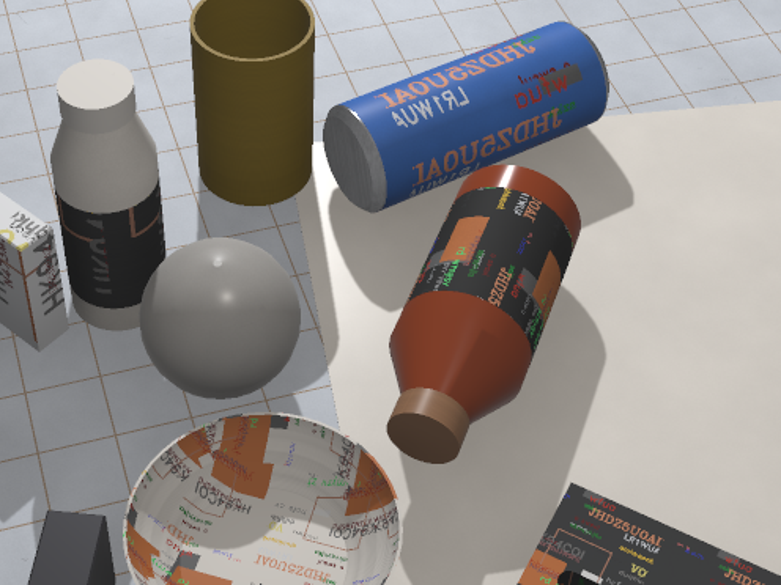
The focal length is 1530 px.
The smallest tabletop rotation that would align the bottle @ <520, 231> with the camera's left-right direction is 70 degrees.
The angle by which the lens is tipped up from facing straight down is 41 degrees.
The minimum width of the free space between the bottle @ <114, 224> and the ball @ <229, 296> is 0.9 centimetres.
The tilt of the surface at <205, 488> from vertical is 46 degrees.
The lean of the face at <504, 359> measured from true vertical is 32 degrees.
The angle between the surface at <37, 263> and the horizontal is 90 degrees.
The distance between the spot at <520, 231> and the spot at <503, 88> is 9.8 centimetres.
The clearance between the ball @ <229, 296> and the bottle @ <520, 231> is 3.7 centimetres.
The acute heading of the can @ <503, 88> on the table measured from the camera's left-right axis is 32 degrees.
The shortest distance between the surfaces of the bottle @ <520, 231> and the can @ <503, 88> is 1.9 centimetres.
